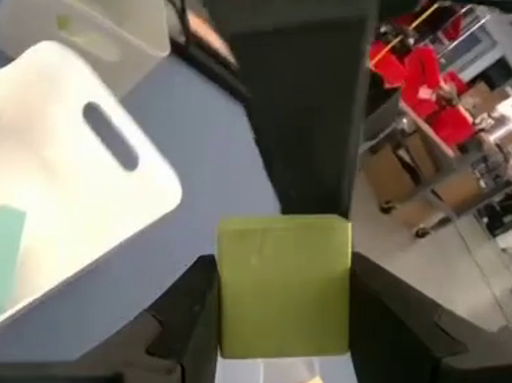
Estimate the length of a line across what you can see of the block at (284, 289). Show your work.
Physical size ≈ 3.0 cm
Edges: (284, 217), (284, 356)
Size in the image = 356 − 217 = 139 px
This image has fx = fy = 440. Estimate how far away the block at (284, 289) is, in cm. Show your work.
Depth = focal length × physical size / size in the image = 440 × 3.0 / 139 = 9.5 cm
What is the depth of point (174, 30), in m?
0.59
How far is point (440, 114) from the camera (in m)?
2.79
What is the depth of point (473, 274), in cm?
435.8
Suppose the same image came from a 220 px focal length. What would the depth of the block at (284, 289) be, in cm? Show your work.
Depth = focal length × physical size / size in the image = 220 × 3.0 / 139 = 4.7 cm
